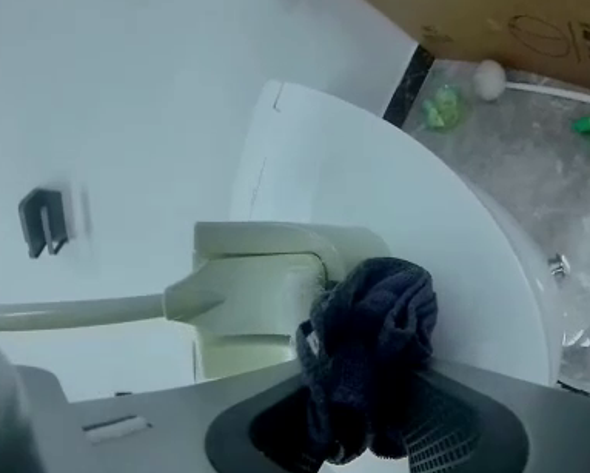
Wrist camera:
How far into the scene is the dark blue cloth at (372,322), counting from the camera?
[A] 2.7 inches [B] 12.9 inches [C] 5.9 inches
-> [A] 2.7 inches
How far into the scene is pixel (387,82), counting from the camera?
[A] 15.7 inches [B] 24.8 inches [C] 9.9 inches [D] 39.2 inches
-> [B] 24.8 inches
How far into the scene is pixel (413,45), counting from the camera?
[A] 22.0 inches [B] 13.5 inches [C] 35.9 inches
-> [A] 22.0 inches
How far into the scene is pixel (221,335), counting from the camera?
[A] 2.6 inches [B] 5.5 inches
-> [B] 5.5 inches
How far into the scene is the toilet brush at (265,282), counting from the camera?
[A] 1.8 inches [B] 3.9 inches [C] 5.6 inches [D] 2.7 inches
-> [C] 5.6 inches
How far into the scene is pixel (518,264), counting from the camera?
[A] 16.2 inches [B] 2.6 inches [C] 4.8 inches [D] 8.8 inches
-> [B] 2.6 inches
